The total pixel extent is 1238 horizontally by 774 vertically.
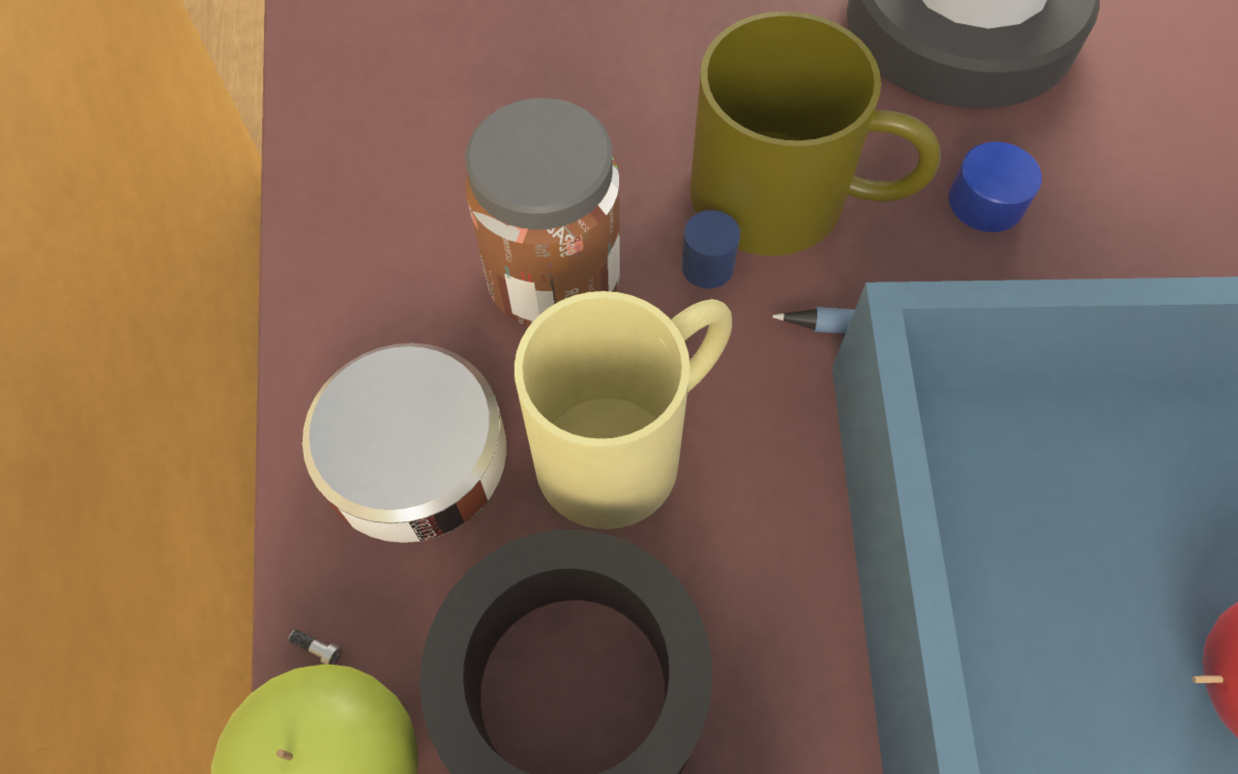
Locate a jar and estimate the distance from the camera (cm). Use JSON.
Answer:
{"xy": [544, 205], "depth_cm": 39.5}

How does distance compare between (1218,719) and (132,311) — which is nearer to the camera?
(1218,719)

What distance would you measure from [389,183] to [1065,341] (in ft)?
1.124

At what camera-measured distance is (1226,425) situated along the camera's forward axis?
1.481 feet

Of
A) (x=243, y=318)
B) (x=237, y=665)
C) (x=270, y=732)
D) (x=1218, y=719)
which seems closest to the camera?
(x=270, y=732)

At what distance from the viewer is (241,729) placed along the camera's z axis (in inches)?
13.34

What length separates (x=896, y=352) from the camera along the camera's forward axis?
1.273ft

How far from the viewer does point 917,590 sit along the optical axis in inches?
13.58

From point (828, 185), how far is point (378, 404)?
22.9 cm

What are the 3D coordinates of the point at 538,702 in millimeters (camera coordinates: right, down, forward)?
(-33, 129, 401)

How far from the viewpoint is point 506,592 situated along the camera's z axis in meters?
0.376

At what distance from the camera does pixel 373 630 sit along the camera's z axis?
16.34 inches

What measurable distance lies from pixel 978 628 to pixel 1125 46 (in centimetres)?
36.2

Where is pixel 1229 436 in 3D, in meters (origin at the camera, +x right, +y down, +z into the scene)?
(0.280, 0.023, 0.449)

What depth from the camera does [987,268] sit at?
0.495 meters

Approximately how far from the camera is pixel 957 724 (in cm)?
32.5

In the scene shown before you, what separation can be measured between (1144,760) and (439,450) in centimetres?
31.0

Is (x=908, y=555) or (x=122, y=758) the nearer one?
(x=908, y=555)
